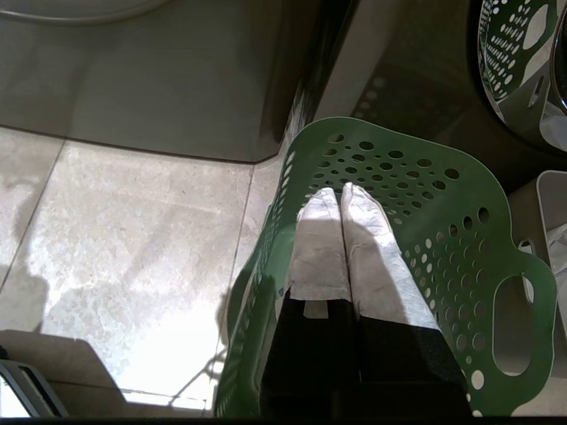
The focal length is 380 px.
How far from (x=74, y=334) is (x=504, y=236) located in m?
0.617

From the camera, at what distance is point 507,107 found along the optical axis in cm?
41.6

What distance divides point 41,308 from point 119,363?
5.78 inches

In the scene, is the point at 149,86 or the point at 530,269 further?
the point at 149,86

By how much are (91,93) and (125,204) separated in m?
0.202

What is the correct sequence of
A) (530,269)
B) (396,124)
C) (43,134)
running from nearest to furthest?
1. (530,269)
2. (396,124)
3. (43,134)

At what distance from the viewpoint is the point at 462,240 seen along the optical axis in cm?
45.3

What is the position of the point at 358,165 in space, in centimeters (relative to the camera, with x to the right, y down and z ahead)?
(9.2, -5.7, 45.5)

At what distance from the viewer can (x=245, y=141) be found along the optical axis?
2.132ft

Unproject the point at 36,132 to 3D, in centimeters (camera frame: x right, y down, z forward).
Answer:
(-42.3, -13.7, 67.3)

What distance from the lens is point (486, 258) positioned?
1.337ft

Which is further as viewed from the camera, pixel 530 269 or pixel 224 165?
pixel 224 165

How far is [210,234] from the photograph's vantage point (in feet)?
2.278

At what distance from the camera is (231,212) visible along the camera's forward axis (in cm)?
71.6

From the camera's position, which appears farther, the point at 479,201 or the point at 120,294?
the point at 120,294

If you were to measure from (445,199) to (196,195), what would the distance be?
17.33 inches

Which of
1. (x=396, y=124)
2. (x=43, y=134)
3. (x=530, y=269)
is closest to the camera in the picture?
(x=530, y=269)

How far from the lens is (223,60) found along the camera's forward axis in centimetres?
47.8

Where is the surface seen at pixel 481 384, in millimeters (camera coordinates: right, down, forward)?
(203, 176, 372)

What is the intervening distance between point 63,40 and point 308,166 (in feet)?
1.064

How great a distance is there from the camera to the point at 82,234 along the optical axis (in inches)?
25.65

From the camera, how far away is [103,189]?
68.3 centimetres

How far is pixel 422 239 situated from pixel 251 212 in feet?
1.057
